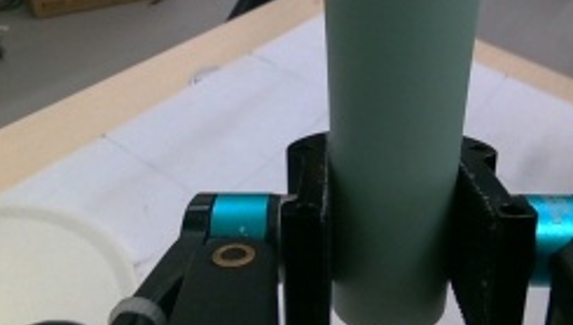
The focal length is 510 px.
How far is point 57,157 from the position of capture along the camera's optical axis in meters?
0.46

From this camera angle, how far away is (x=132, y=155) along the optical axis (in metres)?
0.45

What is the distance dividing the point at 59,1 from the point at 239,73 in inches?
61.88

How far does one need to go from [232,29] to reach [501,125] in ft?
1.17

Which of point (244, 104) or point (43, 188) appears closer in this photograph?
point (43, 188)

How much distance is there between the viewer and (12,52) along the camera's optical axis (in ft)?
5.50

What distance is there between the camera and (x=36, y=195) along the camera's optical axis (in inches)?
16.12

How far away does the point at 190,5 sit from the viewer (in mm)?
2067

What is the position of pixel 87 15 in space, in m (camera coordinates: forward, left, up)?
(1.913, 0.717, 0.538)

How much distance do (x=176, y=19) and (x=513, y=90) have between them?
1597 millimetres

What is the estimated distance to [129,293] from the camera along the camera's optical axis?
1.126 feet

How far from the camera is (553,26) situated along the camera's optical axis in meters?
2.22

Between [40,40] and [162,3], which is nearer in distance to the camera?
[40,40]

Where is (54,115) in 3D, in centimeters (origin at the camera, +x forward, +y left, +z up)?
(50.6, 21.9, 4.5)

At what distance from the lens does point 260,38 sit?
652mm

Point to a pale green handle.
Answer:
(403, 83)

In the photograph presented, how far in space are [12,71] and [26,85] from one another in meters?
0.09
